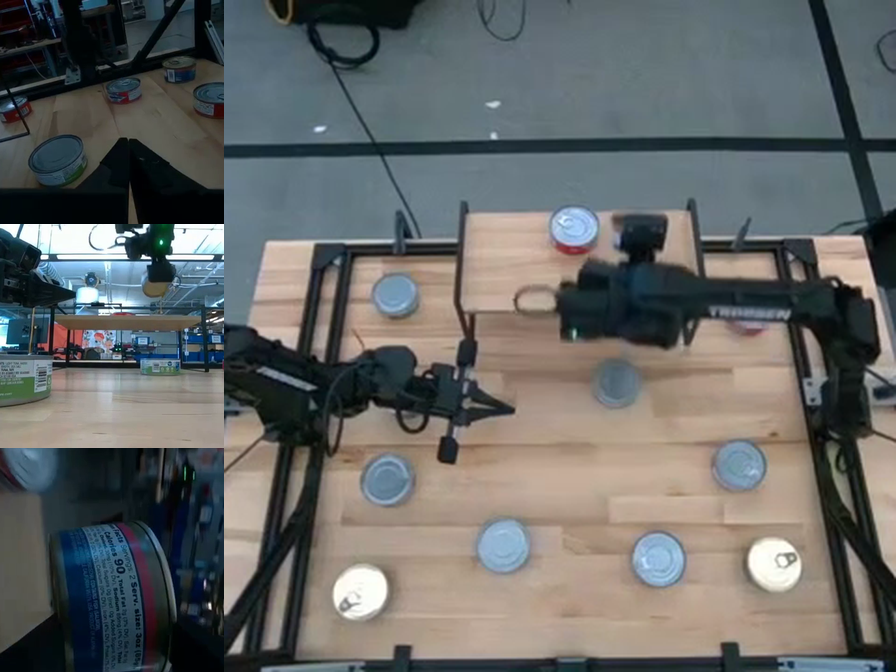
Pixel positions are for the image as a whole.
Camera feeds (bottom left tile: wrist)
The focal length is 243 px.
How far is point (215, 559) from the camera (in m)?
3.15
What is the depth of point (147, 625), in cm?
8.8
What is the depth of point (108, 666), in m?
0.09
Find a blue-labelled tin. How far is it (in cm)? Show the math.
Pixel: (107, 604)
Opposite edges: (55, 611), (173, 598)
Apparent size = sqrt((173 - 55)**2 + (611 - 598)**2) = 119 px
Physical size ~ 4.4 cm
Distance from the camera = focal length * physical size / apparent size = 243 * 4.4 / 119 = 9.0 cm
